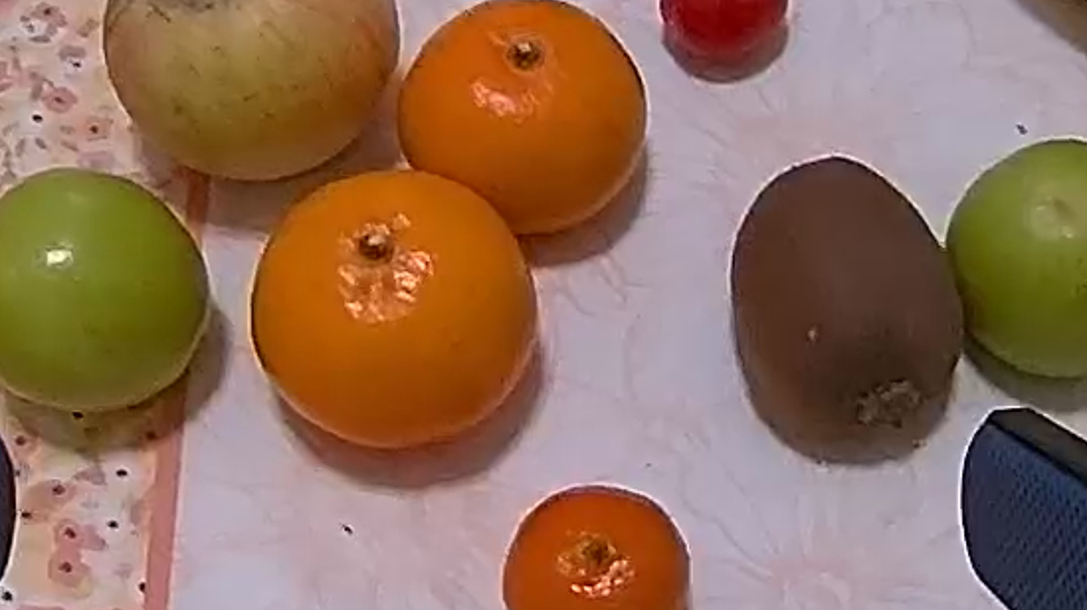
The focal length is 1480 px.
(1) When the small orange seen at (387, 296) is moved to the brown kiwi, does it go right or left in the photo?
Solution: Right.
(2) With the gripper camera view in mind, would the small orange seen at (387, 296) be narrower than 3 centimetres? Reply YES or NO.
Solution: NO.
